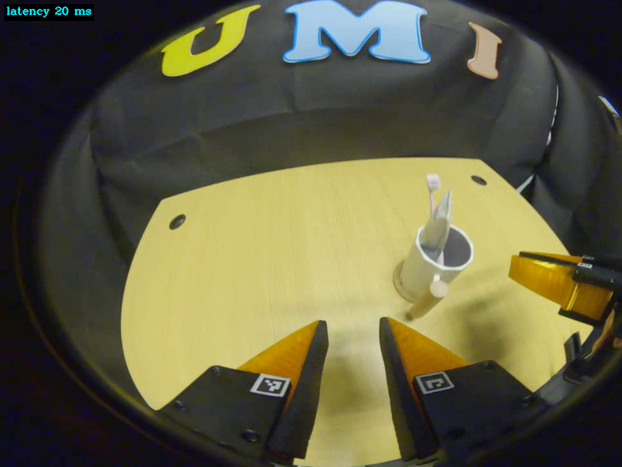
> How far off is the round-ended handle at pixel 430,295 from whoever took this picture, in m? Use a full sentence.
The round-ended handle at pixel 430,295 appears at a camera distance of 0.206 metres.
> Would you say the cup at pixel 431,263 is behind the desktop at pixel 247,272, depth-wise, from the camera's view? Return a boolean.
false
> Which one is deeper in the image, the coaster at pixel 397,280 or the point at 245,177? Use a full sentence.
Comparing the point at 245,177 with the coaster at pixel 397,280, the object at greater depth is the point at 245,177.
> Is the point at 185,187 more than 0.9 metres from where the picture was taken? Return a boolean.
false
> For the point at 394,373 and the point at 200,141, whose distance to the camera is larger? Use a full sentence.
Of the point at 394,373 and the point at 200,141, the camera is farther from the point at 200,141.
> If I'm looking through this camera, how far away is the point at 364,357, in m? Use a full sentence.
The distance from the camera to the point at 364,357 is 0.261 metres.
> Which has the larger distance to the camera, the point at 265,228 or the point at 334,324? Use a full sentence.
Seen from the camera, of the point at 265,228 and the point at 334,324 the further one is the point at 265,228.
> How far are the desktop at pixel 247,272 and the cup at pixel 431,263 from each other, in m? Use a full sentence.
The Euclidean distance from the desktop at pixel 247,272 to the cup at pixel 431,263 measures 0.336 metres.
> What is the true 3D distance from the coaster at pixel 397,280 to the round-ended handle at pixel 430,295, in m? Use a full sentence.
In the real scene, the coaster at pixel 397,280 and the round-ended handle at pixel 430,295 are separated by 0.135 metres, point to point.
